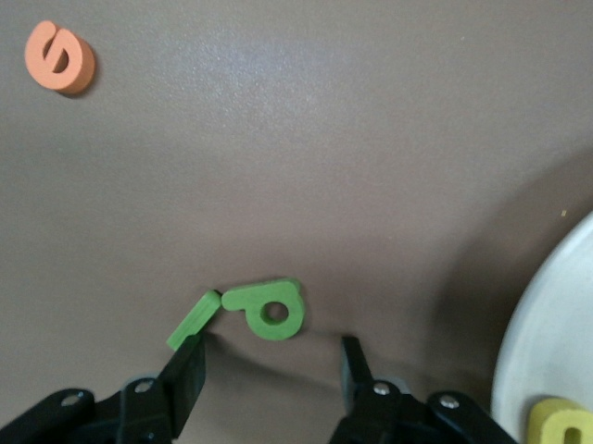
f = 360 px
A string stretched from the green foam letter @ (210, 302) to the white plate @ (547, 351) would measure 131 millimetres.
